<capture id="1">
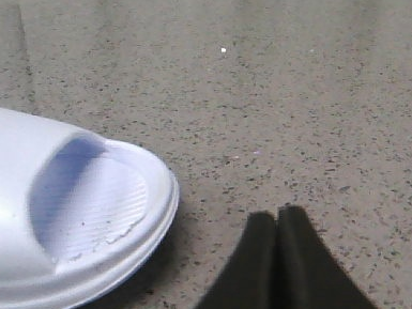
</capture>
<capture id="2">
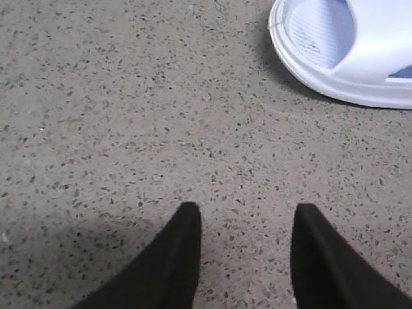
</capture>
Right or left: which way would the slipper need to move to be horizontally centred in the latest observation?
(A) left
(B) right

A

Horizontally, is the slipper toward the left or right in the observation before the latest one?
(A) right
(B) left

B

